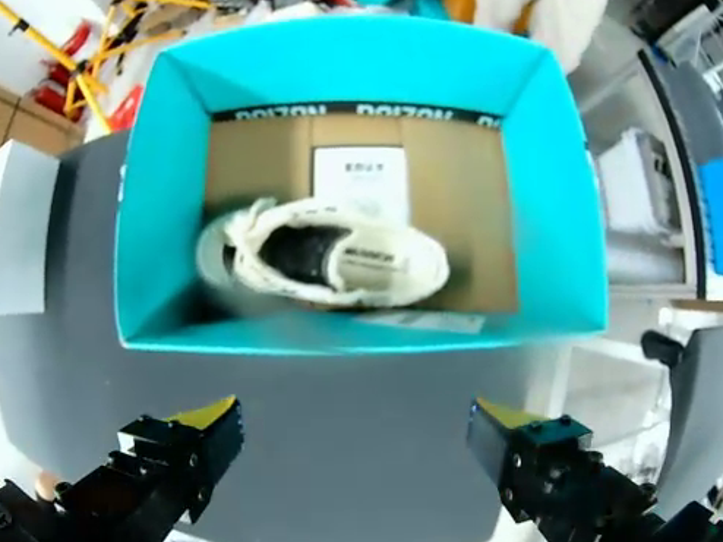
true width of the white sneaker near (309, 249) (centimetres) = 8
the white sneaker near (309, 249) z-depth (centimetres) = 27
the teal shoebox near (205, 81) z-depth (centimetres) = 25
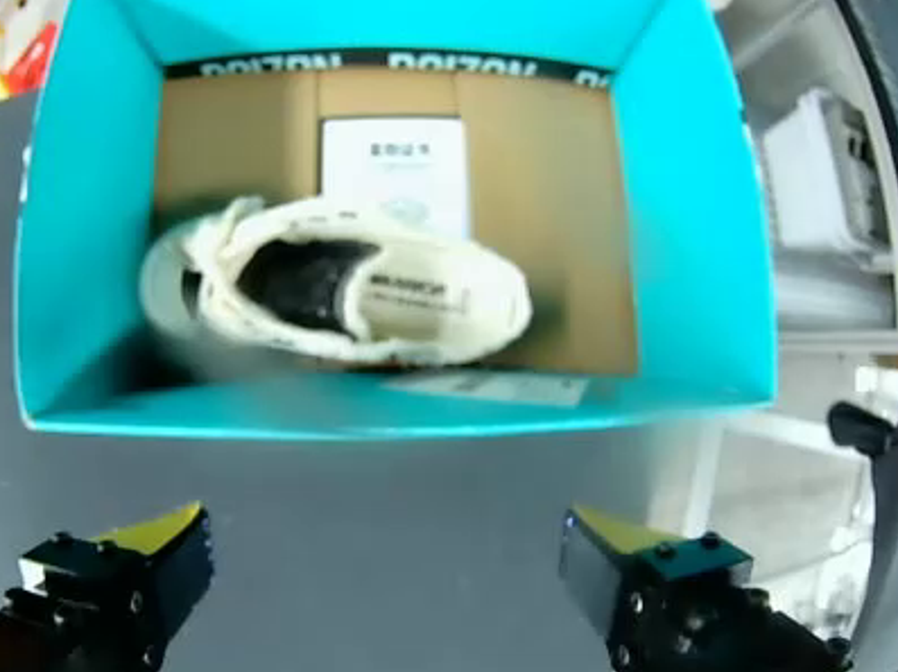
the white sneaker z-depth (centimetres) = 27
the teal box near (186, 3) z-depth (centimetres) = 25
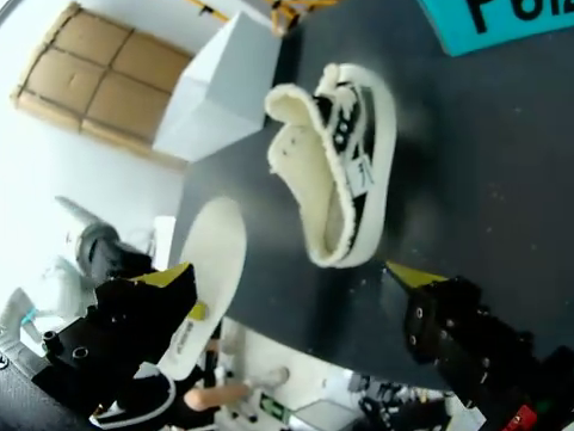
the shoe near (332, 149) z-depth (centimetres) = 22
